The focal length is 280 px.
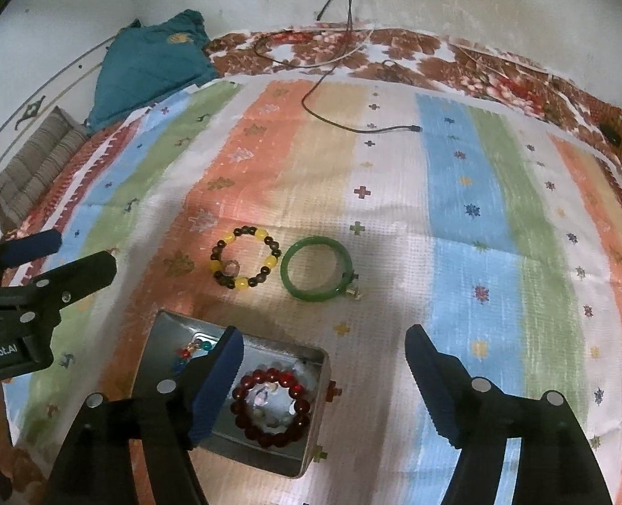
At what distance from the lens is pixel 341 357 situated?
0.230 meters

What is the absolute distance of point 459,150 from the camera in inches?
14.64

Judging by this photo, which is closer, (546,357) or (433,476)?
(433,476)

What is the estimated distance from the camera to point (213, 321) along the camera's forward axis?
25.7 centimetres

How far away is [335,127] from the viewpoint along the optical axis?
16.31 inches

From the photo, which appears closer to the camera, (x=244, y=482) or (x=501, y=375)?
(x=244, y=482)

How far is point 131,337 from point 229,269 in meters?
0.136

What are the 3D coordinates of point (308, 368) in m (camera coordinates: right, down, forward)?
(-0.003, 0.096, 0.215)

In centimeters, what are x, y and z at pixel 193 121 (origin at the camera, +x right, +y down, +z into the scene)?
(-23.9, -26.5, 47.6)

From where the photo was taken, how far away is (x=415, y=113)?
1.425 ft

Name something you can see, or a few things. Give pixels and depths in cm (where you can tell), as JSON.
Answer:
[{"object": "green bangle", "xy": [318, 268]}, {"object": "black cable", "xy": [381, 131]}, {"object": "teal garment", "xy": [151, 65], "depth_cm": 56.0}, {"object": "yellow-and-brown bead bracelet", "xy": [245, 257]}, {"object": "open metal tin", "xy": [249, 454], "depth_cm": 16.6}, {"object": "red bead bracelet", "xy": [270, 409]}]

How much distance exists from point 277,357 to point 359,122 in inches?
14.94

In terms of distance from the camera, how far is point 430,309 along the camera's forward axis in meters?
0.243

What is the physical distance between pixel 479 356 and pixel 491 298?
2.62 inches

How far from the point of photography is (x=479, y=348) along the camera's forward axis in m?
0.216

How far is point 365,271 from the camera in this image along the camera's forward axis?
0.897ft

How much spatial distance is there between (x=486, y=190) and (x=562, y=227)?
144mm

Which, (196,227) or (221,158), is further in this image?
(221,158)
